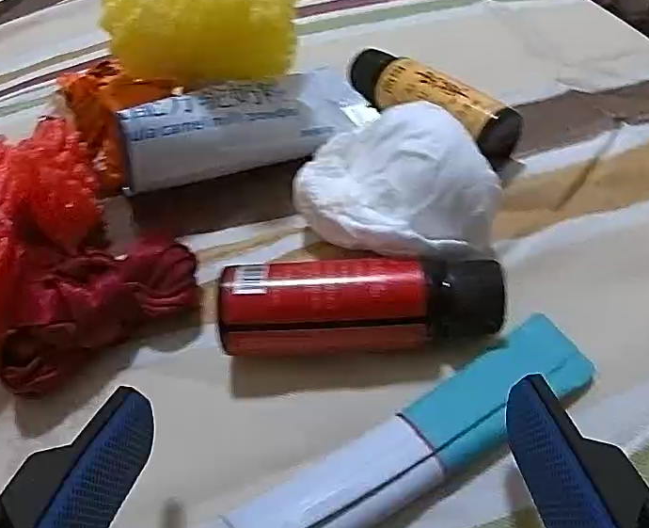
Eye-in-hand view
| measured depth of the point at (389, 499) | 12 centimetres |
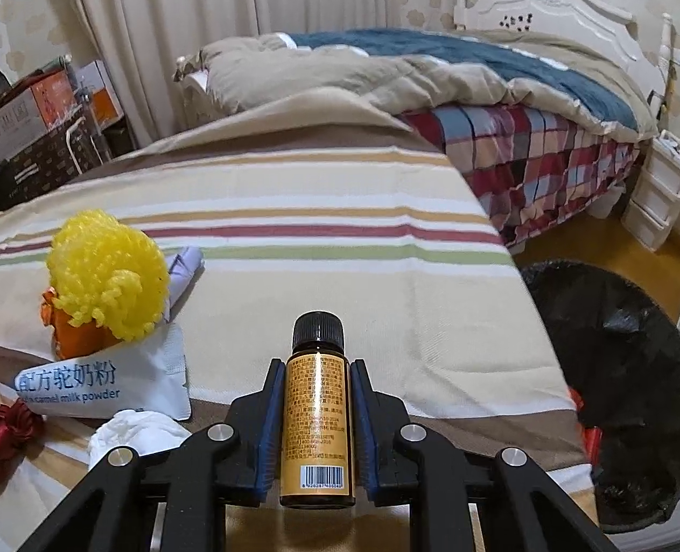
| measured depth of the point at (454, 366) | 14 centimetres |
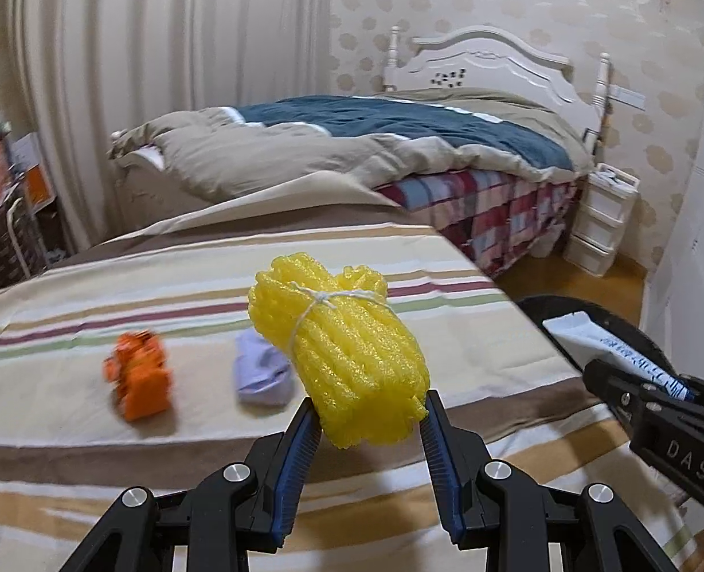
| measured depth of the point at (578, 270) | 162 centimetres |
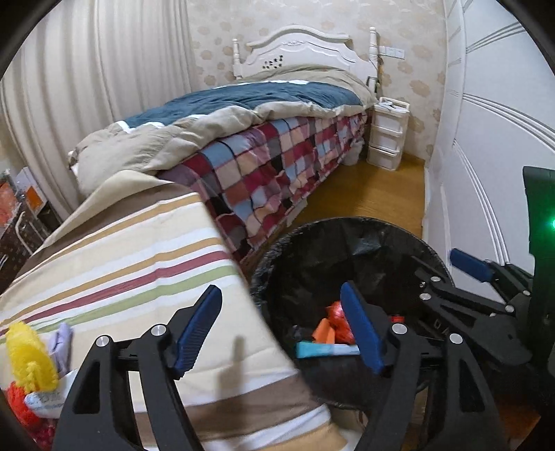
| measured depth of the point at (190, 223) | 22 centimetres |
